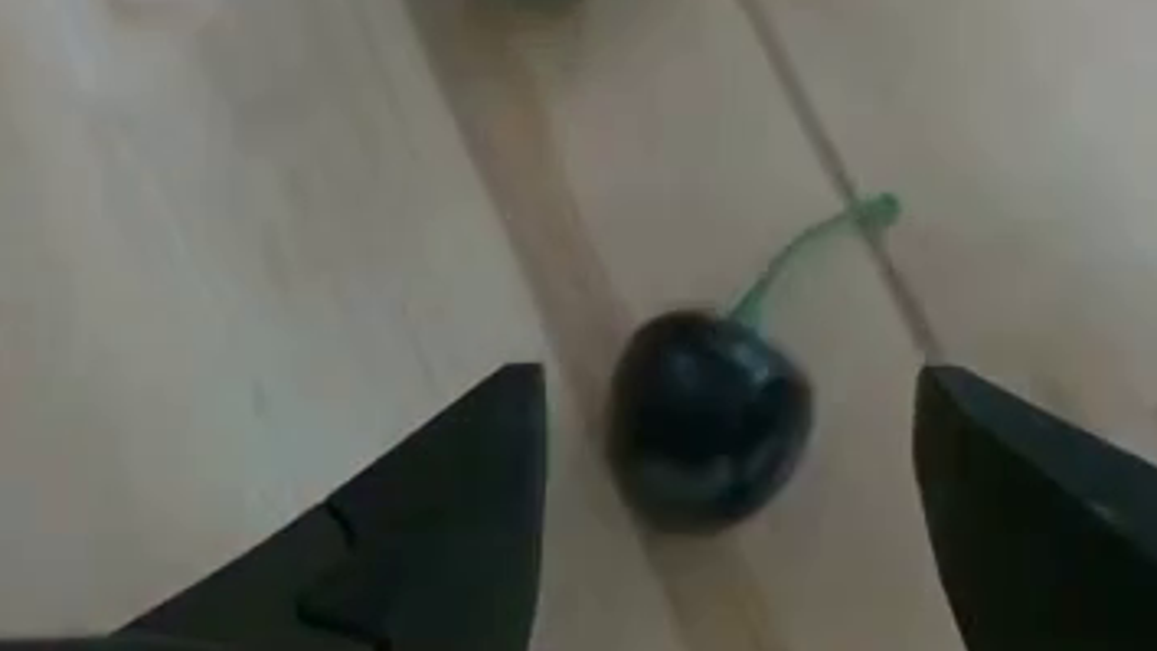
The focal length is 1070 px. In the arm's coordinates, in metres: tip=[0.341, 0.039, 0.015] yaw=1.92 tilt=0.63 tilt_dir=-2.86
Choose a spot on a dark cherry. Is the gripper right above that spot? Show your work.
Dark cherry: pixel (707, 420)
Spot straight below the gripper: (749, 420)
Offset right in the image: about -0.004 m
Offset up in the image: about 0.000 m
Image right, in the arm's axes = (cos(yaw), sin(yaw)) = (cos(1.92), sin(1.92)) = (-0.342, 0.940)
Image up, in the arm's axes = (-sin(yaw), cos(yaw)) = (-0.940, -0.342)
Move = offset right * image right + offset up * image up = -0.004 * (-0.342, 0.940) + 0.000 * (-0.940, -0.342) = (0.001, -0.004) m
Target = tip + move = (0.341, 0.039) + (0.001, -0.004) = (0.342, 0.035) m
Distance to move = sqrt(0.001^2 + (-0.004)^2) = 0.004 m
Lined up (within 0.02 m)? 0.004 < 0.02, so yes
